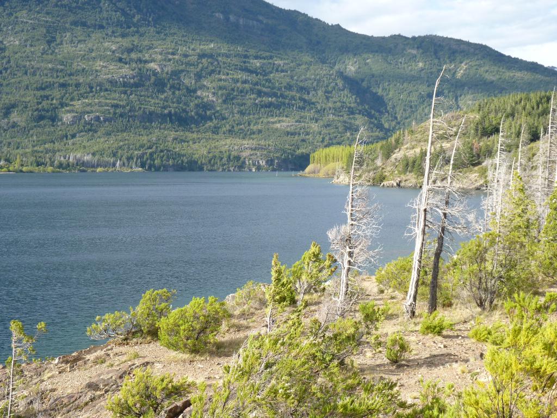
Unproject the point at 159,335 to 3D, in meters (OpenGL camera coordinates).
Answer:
(-4.87, -5.18, -17.00)

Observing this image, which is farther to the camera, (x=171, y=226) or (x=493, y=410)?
(x=171, y=226)

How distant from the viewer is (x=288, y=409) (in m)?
7.43

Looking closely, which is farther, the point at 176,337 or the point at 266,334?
the point at 176,337

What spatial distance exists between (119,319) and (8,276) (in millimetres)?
22401

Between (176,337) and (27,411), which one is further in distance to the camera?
(176,337)

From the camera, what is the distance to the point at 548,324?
8.06 meters

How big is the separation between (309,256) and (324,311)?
226 centimetres

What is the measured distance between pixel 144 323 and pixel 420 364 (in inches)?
516

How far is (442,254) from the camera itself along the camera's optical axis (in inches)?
1474

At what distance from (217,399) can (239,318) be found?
16.3m

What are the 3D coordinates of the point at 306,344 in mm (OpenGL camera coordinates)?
(565, -2739, -8375)

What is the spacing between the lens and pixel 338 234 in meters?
19.3

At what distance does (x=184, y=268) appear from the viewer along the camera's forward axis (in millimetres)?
39656

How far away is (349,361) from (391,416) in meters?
4.46

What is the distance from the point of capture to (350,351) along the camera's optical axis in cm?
1173

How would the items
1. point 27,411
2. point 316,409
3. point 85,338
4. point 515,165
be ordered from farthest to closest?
point 515,165 > point 85,338 > point 27,411 > point 316,409

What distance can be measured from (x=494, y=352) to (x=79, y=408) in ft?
40.3

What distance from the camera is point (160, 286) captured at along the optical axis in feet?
111

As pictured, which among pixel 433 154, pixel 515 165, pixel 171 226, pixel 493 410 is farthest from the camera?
pixel 171 226

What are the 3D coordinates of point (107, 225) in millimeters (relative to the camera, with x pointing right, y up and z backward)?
(-26637, -2583, -64625)

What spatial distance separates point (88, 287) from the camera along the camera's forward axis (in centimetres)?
3309

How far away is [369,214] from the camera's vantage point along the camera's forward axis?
62.4 feet
